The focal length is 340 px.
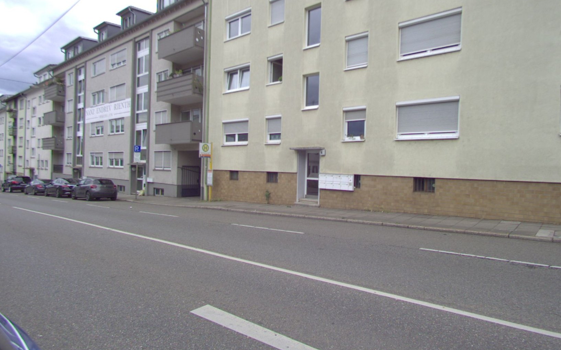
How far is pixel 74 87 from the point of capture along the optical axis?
3594cm

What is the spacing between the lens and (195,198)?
76.4 feet

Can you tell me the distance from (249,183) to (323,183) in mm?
4815

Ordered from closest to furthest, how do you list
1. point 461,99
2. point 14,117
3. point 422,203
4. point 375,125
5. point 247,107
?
point 461,99
point 422,203
point 375,125
point 247,107
point 14,117

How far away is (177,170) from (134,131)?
7.02 metres

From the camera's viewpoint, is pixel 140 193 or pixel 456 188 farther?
pixel 140 193

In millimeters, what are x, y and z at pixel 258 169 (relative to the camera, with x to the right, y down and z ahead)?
(-1078, -253, 17542)

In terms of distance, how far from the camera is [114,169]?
2922 cm

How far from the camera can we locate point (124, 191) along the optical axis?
91.7 feet

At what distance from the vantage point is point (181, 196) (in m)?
23.2

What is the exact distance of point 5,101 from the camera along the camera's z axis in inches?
2305

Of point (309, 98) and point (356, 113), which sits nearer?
point (356, 113)

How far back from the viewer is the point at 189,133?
20.2 meters

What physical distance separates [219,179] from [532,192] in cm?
1478

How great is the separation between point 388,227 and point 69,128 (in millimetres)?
37394

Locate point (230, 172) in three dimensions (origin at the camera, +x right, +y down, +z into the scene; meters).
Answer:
(-2.74, -0.13, 19.31)

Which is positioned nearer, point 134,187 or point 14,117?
point 134,187

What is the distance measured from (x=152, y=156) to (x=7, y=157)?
46.0 meters

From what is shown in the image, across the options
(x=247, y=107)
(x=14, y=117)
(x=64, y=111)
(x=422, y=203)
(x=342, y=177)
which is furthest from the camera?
(x=14, y=117)

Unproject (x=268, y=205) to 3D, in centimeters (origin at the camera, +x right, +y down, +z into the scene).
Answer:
(-56, 146, 1711)

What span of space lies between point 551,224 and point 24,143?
58954mm

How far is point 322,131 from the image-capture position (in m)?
14.9

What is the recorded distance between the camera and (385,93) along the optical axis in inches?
510
